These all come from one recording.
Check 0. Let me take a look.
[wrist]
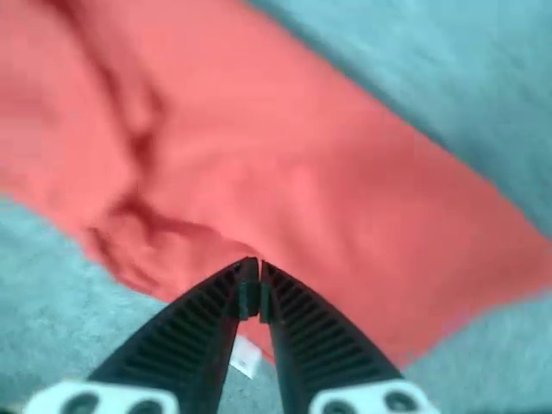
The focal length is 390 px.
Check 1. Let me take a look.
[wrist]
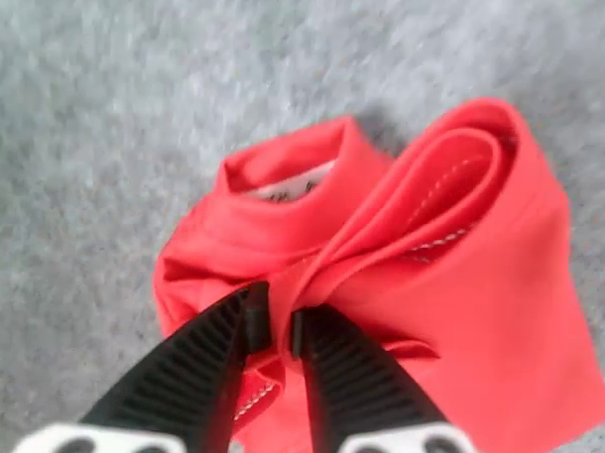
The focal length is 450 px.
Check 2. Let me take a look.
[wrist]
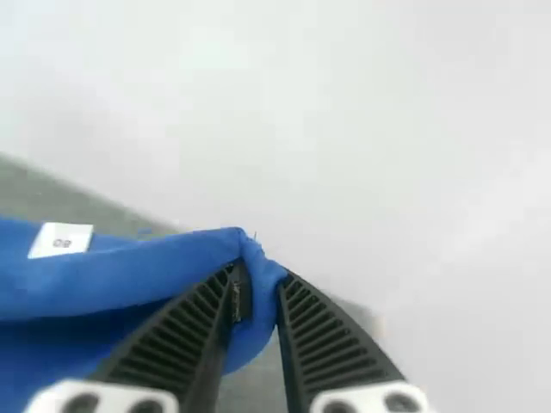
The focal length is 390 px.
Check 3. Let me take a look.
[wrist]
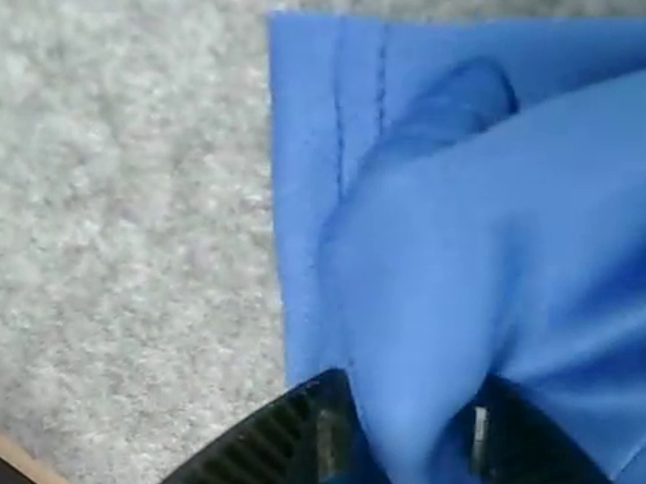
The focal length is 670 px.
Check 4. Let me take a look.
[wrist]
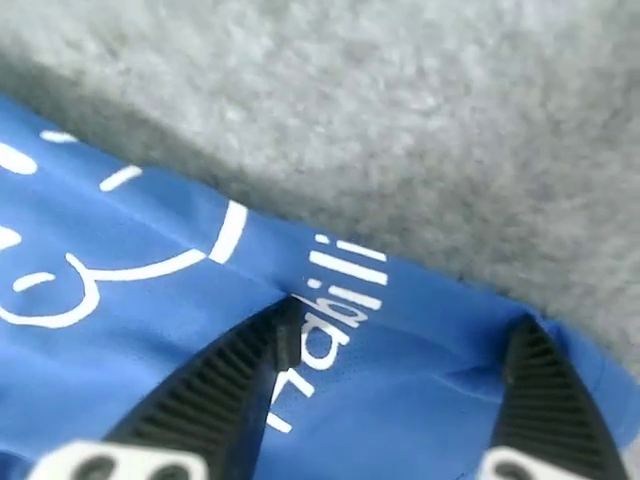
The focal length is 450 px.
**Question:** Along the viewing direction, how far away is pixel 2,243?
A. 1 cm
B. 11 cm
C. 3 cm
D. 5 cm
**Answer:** B

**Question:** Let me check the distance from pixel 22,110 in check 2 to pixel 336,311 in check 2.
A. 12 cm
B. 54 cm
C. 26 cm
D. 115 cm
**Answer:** B

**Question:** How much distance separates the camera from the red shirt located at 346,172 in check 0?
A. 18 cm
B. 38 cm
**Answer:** A

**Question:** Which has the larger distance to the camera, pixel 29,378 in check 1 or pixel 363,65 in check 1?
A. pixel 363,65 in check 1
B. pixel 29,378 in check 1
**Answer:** B

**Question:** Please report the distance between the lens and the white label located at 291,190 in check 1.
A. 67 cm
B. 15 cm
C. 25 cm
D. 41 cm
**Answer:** B

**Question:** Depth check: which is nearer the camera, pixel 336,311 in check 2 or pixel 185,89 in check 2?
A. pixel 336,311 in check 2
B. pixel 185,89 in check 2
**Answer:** A

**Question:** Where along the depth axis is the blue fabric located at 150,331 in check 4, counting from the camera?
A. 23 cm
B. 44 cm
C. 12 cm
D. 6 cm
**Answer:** C

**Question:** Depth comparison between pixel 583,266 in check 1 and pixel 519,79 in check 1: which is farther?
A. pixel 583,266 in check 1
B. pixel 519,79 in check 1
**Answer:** A

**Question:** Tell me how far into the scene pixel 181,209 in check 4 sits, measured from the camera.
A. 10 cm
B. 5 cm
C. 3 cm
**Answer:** A

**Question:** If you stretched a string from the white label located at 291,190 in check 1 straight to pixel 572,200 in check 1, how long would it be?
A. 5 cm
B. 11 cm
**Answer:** B

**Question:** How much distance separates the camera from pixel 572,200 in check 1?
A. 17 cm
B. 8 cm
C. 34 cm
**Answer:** A

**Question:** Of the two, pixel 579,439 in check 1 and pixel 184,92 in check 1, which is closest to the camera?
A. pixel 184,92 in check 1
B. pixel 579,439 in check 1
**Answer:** A

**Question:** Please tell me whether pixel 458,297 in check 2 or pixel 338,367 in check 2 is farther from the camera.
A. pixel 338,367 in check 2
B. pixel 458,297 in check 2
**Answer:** B

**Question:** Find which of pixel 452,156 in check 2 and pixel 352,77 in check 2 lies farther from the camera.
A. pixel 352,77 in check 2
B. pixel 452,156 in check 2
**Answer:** B

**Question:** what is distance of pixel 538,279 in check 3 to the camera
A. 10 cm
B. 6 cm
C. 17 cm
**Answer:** A

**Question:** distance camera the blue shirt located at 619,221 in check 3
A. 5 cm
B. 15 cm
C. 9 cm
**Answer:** C

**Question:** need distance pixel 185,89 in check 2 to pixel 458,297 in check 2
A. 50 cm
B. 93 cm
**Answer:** A

